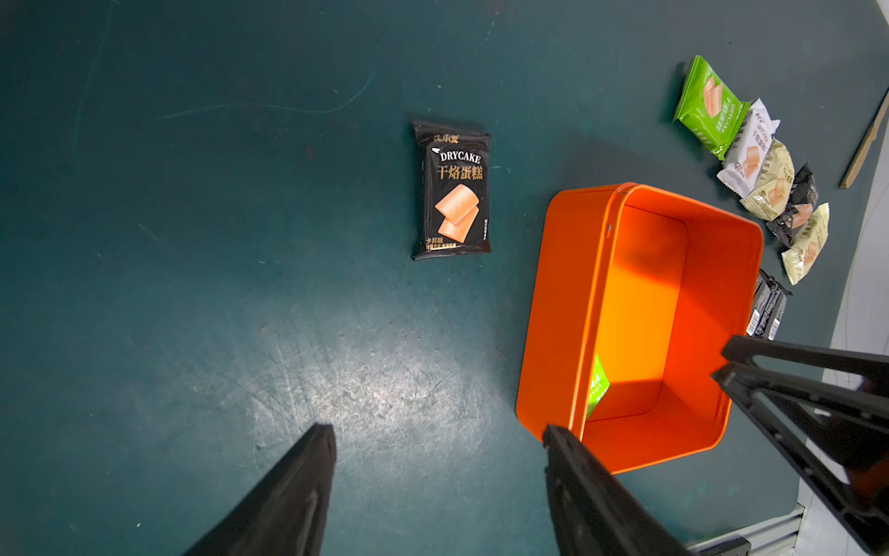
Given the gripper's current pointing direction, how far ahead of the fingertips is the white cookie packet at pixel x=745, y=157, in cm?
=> 26.2 centimeters
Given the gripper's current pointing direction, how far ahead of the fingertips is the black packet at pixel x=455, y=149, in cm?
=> 12.9 centimeters
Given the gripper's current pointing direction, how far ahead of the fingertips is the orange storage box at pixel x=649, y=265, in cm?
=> 19.3 centimeters
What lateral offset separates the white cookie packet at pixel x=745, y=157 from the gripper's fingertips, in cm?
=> right 30.5 centimeters
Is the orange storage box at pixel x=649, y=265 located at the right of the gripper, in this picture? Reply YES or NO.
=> YES
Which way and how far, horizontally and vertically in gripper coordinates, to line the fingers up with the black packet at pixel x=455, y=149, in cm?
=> right 0.8 centimeters, up 6.5 centimeters
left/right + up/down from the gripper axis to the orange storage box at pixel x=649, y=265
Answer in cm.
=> right 19.1 centimeters, down 3.6 centimeters
